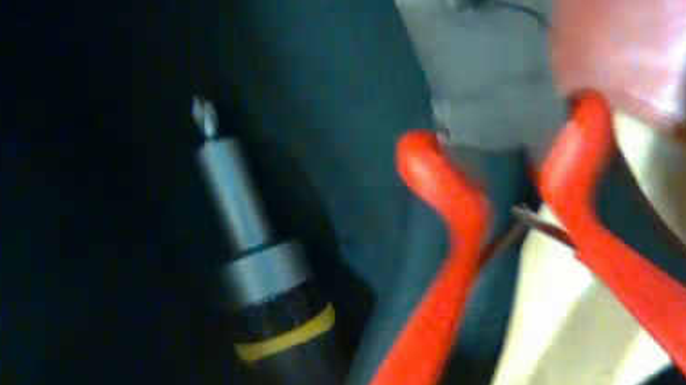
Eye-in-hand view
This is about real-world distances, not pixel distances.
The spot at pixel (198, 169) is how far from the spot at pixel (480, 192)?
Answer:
9.0 cm
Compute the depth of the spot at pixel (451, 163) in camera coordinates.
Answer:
7.5 cm
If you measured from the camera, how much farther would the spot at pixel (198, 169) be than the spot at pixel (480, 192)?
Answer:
7.2 cm
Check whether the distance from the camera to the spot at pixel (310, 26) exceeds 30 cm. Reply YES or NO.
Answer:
NO
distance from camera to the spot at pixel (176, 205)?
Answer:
15.1 cm
